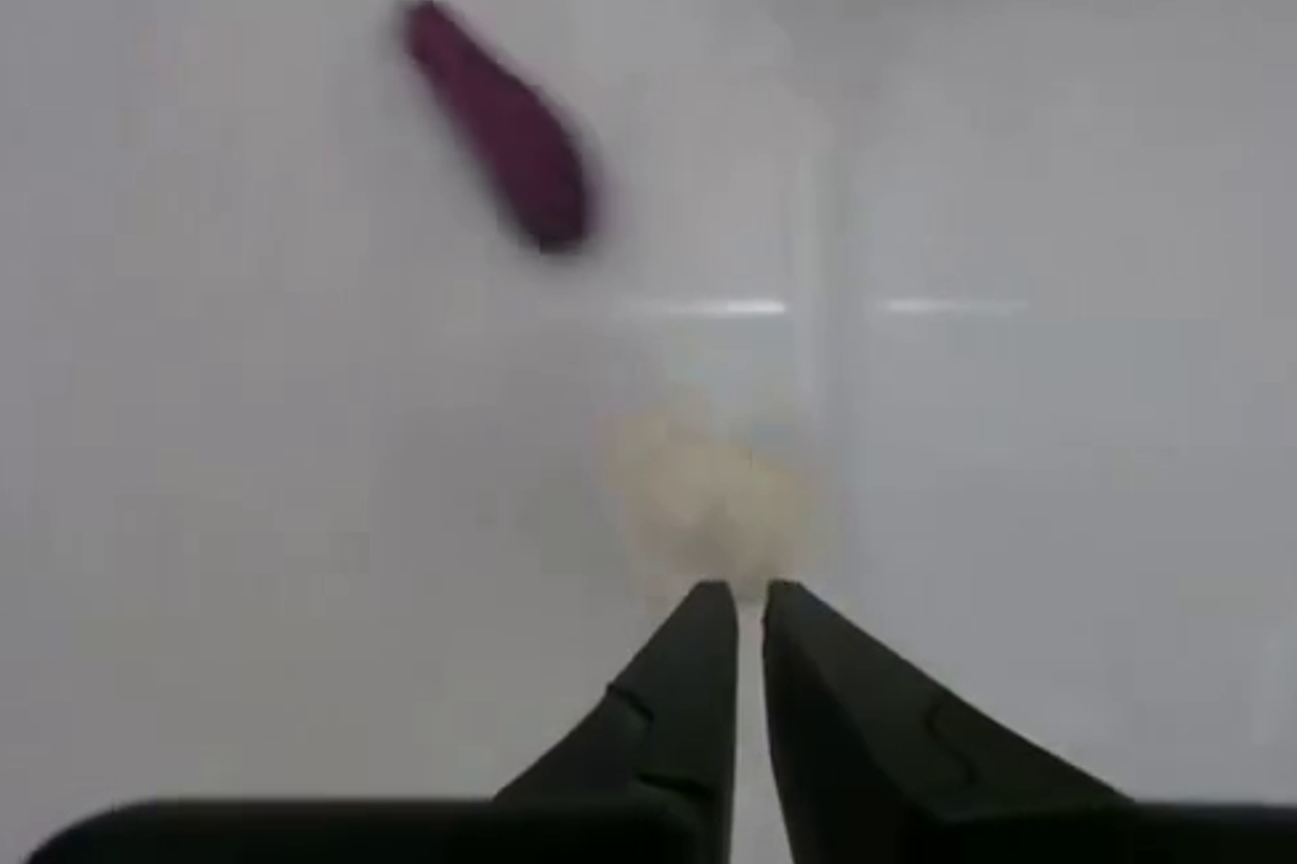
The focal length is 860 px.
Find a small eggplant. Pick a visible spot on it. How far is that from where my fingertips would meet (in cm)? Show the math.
Where the fingertips would meet: pixel (751, 607), depth ~ 10.9 cm
Small eggplant: pixel (516, 136), depth ~ 17.2 cm
Forward = object depth - fingertip depth = 17.2 - 10.9 = 6.3 cm
Right of the fingertips ~ -4.1 cm
Down from the fingertips ~ -8.3 cm
Distance = sqrt(forward**2 + right**2 + down**2) = sqrt(6.3**2 + (-4.1)**2 + (-8.3)**2) = 11.2 cm
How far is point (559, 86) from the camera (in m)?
0.193
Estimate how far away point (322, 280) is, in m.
0.193
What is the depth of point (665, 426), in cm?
20.3
